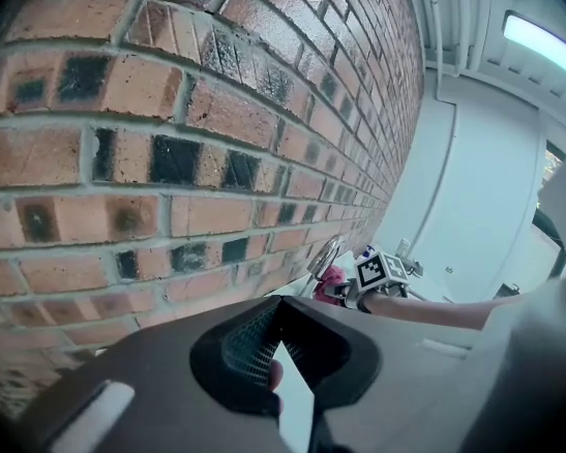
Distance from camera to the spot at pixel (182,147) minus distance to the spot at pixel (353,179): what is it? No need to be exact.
-31 centimetres
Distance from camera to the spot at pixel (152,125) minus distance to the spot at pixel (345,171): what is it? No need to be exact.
-28 centimetres
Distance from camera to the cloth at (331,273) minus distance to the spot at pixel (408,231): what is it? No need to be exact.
-83 centimetres
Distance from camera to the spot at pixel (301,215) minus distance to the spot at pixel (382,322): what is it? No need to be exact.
26 centimetres
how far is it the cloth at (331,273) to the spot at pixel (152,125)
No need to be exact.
44 centimetres
